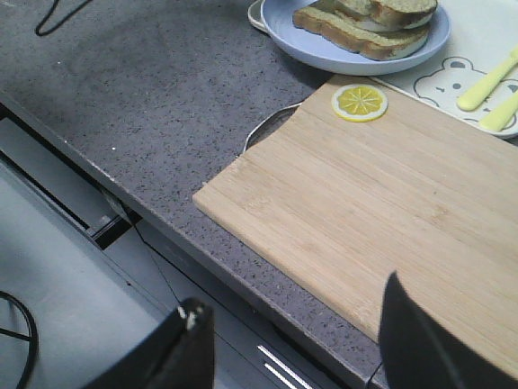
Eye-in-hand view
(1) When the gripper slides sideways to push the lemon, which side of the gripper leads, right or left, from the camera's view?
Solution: right
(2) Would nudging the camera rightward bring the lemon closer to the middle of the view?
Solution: yes
